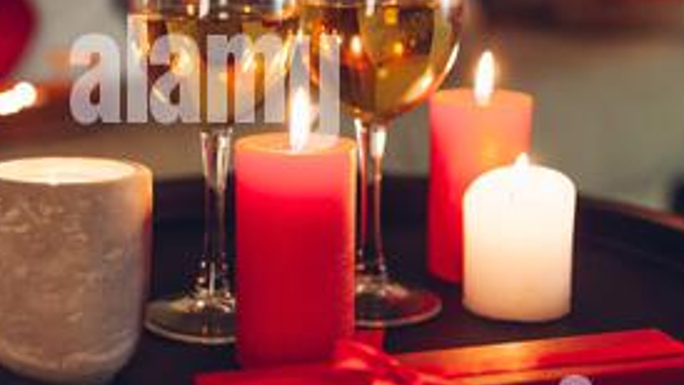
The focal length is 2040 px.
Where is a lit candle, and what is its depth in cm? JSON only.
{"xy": [293, 241], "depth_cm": 89.3}
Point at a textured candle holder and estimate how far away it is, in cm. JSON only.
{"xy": [58, 266], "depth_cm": 87.8}
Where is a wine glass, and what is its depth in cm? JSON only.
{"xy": [198, 13], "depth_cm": 93.9}
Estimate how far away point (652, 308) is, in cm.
101.4
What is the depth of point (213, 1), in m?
0.938
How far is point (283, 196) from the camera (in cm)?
88.8
